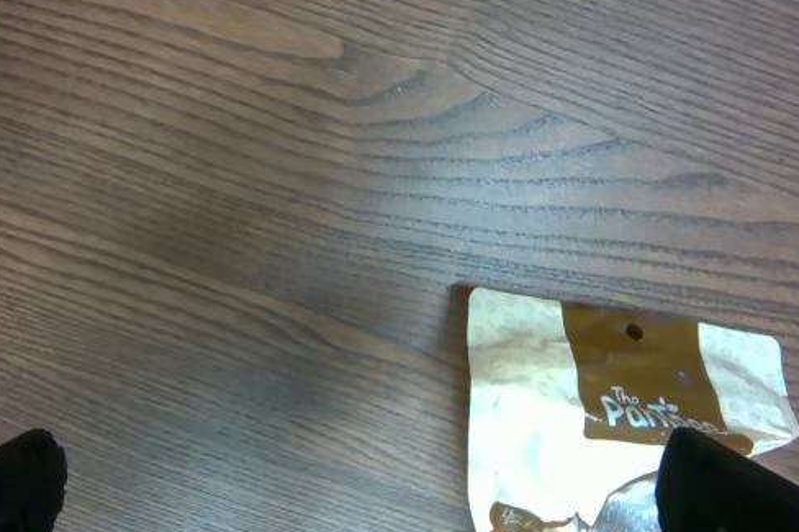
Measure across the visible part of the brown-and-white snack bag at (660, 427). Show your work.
Physical span ≈ 15.1 cm
Opposite edges: (470, 427), (796, 427)
Span in pixels = 796 - 470 = 326 px
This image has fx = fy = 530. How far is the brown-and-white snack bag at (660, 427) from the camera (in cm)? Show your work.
Depth = focal length * physical span / span in pixels = 530 * 15.1 / 326 = 24.5 cm
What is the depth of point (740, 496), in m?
0.071
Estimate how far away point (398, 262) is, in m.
0.254
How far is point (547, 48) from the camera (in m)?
0.242
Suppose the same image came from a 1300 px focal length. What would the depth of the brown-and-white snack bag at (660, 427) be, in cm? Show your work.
Depth = focal length * physical span / span in pixels = 1300 * 15.1 / 326 = 60.2 cm
